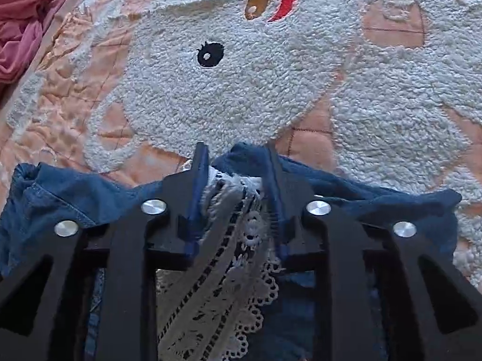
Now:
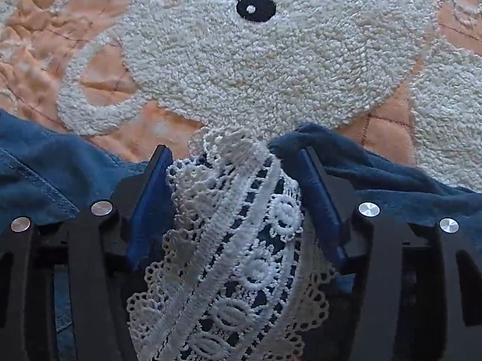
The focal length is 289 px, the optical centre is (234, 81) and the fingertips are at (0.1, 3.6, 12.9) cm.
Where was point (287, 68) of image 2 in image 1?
[230, 101]
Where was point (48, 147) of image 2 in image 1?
[75, 184]
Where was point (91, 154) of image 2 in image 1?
[103, 185]
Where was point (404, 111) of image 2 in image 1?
[325, 120]
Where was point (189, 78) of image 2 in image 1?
[166, 120]
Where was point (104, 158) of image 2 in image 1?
[112, 187]
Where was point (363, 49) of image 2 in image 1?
[287, 73]
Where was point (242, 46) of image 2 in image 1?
[200, 89]
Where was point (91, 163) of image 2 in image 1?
[102, 191]
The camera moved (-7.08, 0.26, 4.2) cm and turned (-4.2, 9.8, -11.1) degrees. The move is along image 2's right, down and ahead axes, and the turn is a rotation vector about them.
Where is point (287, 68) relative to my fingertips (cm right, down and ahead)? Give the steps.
In image 1: (230, 101)
Lens distortion: small
Corrected for the turn = (230, 101) rotated by (4.2, -9.8, 11.1) degrees = (179, 74)
Shift in x = 179 − 287 = -108 px
Pixels from centre = 179 − 234 = -55 px
Depth = (focal length × move right − pixels from centre × move ahead) / shift = (289 × (-7.08) − (-55) × 4.2) / (-108) = (-2046.12 − (-231)) / (-108) = -1815.12 / (-108) = 16.8 cm
Right of the camera = (x − centre x) × depth / focal length = (287 − 234) × 16.8 / 289 = 3.1 cm
Down from the camera = (y − centre y) × depth / focal length = (68 − 81) × 16.8 / 289 = -0.8 cm
From the fingertips = (right, down, depth) − fingertips = (3.1, -0.8, 16.8) − (0.1, 3.6, 12.9) = (3.0, -4.4, 3.9) cm
Between the fingers? no
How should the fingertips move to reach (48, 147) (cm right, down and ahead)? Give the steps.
In image 1: (75, 184)
Lens distortion: too large to triangulate
Depth ≈ 14.3 cm
Right of the camera ≈ -11.2 cm
Down from the camera ≈ 3.9 cm
From the fingertips = (right, down, depth) − fingertips = (-11.2, 3.9, 14.3) − (0.1, 3.6, 12.9) = (-11.3, 0.3, 1.4) cm
Between the fingers? no
